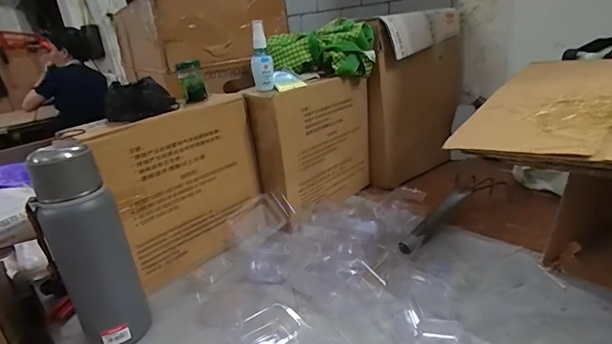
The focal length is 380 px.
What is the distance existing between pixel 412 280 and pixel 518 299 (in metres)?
0.14

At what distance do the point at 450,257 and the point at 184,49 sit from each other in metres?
0.69

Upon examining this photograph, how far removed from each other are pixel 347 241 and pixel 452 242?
185 mm

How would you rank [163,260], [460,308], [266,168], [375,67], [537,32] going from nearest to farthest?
1. [460,308]
2. [163,260]
3. [266,168]
4. [375,67]
5. [537,32]

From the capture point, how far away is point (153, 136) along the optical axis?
572mm

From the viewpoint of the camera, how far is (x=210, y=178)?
2.182ft

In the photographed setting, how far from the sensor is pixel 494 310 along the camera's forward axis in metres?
0.51

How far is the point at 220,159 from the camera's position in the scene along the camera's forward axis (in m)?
0.67

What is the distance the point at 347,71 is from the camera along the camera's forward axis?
774 millimetres

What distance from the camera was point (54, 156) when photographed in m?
0.42

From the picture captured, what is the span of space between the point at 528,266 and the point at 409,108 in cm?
44.3

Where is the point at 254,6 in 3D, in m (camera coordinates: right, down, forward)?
(-0.120, -0.389, 0.883)

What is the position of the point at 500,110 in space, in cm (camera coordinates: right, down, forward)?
(28.9, -9.1, 55.8)

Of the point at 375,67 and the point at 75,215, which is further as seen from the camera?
the point at 375,67

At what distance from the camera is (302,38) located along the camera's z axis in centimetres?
79.9

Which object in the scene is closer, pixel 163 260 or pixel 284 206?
pixel 163 260

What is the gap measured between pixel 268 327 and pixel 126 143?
0.33m

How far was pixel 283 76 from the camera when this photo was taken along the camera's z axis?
0.73 m

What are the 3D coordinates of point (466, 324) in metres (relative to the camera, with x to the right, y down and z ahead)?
(0.205, 0.196, 0.482)

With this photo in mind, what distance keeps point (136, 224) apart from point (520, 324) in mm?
557

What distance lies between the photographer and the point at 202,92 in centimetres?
67.3

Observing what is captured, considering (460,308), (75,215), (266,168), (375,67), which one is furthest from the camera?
(375,67)

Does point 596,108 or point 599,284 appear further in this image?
point 599,284
